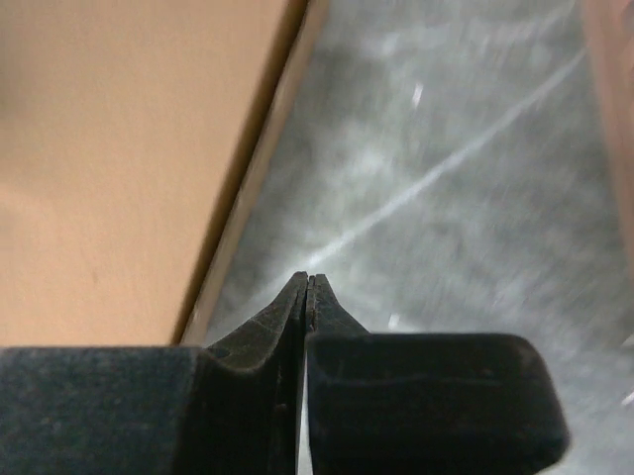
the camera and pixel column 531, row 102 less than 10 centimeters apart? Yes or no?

no

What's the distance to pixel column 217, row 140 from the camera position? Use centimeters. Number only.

12.6

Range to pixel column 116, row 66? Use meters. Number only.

0.123

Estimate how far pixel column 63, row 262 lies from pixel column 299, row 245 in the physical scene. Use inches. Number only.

3.8

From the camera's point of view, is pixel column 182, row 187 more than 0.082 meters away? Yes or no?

yes

